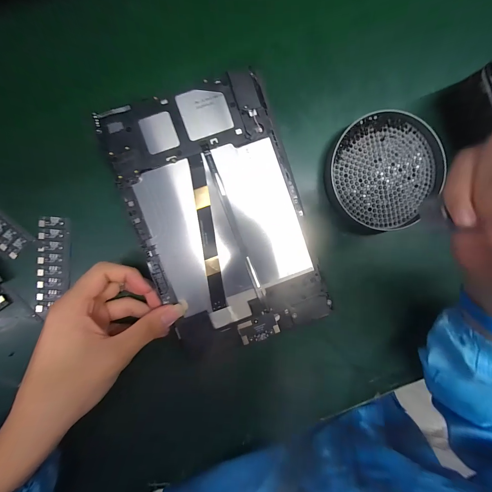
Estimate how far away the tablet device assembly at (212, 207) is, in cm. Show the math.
Edge pixels: (174, 94), (263, 340)
Physical size ≈ 24.6 cm
Size in pixels = √((263 - 174)² + (340 - 94)²) = 262 px
Focal length ≈ 250 px
Distance from the camera = focal length · physical size / size in pixels = 250 · 24.6 / 262 = 23.5 cm
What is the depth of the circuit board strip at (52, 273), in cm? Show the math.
Edge pixels: (47, 216), (43, 317)
Physical size ≈ 10.2 cm
Size in pixels = √((47 - 43)² + (317 - 216)²) = 101 px
Distance from the camera = focal length · physical size / size in pixels = 250 · 10.2 / 101 = 25.2 cm
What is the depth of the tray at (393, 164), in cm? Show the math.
Edge pixels: (385, 109), (385, 232)
Physical size ≈ 12.8 cm
Size in pixels = 232 - 109 = 123 px
Distance from the camera = focal length · physical size / size in pixels = 250 · 12.8 / 123 = 26.0 cm
